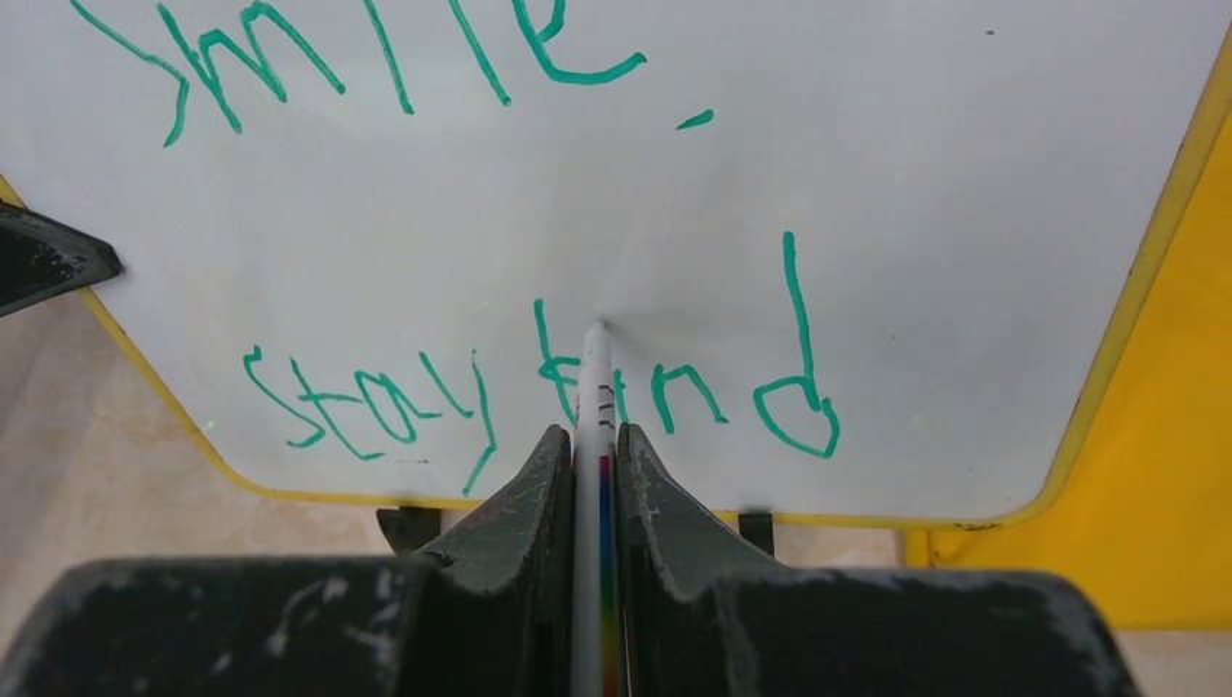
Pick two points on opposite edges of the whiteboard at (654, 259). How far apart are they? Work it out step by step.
Physical size ≈ 31.3 cm
Endpoints: (124, 259), (1133, 259)
Size in the image = 1133 - 124 = 1009 px
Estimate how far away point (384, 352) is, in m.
0.226
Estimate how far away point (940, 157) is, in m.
0.152
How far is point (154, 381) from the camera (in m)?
0.260
